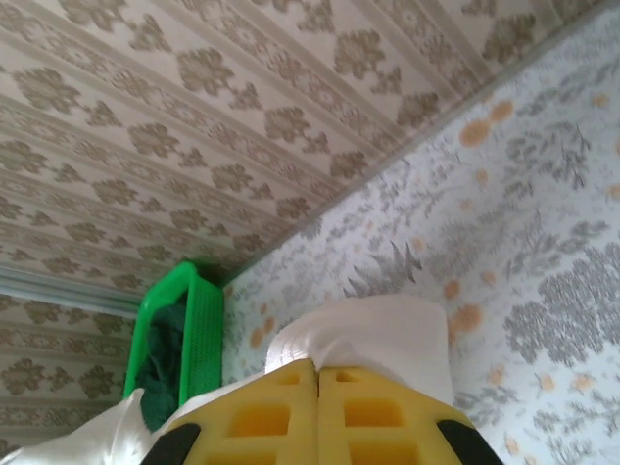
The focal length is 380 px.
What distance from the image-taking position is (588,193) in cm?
38.0

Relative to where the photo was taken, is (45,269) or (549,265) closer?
(549,265)

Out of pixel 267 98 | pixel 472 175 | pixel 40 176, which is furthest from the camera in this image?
pixel 40 176

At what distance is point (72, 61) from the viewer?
17.57 inches

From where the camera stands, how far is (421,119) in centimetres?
57.5

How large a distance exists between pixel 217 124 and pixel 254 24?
0.15m

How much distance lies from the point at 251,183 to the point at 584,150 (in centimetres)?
46.5

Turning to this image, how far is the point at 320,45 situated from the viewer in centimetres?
46.5

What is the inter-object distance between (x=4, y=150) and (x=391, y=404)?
0.67m

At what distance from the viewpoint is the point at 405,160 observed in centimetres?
57.7

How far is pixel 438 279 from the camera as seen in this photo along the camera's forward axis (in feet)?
1.55

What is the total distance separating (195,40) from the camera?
0.44 m

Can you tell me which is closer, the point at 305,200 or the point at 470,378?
the point at 470,378

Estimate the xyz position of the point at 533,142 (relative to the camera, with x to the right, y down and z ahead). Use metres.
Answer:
(0.259, -0.105, 0.438)

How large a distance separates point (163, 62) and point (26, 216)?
1.351 feet

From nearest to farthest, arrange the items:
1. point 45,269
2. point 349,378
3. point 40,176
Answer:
1. point 349,378
2. point 40,176
3. point 45,269

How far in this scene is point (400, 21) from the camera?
1.472ft

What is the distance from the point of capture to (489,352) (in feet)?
1.31

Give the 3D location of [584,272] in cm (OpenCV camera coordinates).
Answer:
(26.3, 3.8, 36.1)

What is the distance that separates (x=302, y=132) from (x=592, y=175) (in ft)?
1.20

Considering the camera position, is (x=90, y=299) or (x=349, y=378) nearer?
(x=349, y=378)

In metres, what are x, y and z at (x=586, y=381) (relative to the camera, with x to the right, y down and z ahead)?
(0.245, 0.132, 0.333)

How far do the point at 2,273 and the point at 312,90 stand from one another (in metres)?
0.73
